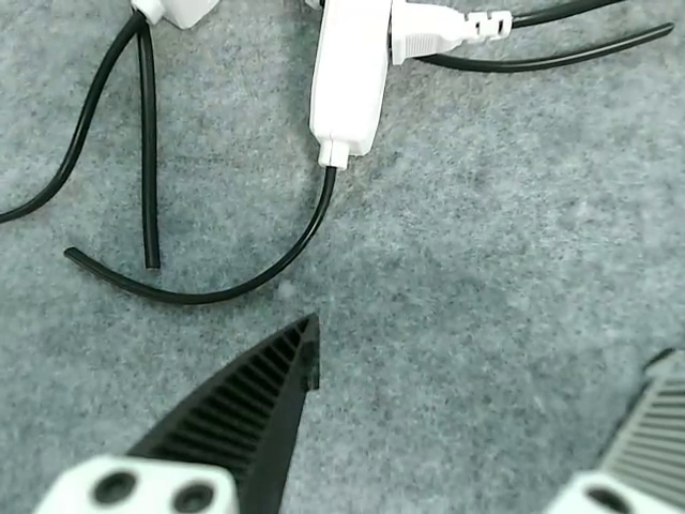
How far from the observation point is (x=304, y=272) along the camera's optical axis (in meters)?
0.165

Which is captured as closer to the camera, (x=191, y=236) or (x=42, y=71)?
(x=191, y=236)

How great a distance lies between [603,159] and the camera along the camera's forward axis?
16.1 centimetres

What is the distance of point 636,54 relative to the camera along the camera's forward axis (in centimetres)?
16.6

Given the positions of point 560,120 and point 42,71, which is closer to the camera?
point 560,120

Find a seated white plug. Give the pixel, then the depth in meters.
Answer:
(434, 32), 0.151 meters

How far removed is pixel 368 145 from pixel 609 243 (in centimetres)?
8.3

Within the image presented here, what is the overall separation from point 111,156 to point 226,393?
4.94 inches

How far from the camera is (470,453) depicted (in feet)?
0.487

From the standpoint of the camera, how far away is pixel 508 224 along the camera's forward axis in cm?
16.0

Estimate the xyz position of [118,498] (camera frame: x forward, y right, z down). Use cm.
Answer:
(7.2, -3.3, 3.6)

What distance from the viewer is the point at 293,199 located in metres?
0.172

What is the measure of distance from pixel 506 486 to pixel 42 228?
0.183 meters

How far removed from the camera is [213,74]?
186mm

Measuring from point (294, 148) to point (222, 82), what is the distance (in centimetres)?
4.0

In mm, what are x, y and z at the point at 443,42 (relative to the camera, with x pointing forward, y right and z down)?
(155, 33, -68)

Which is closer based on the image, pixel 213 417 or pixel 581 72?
pixel 213 417

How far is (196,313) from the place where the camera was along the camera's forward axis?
168 mm
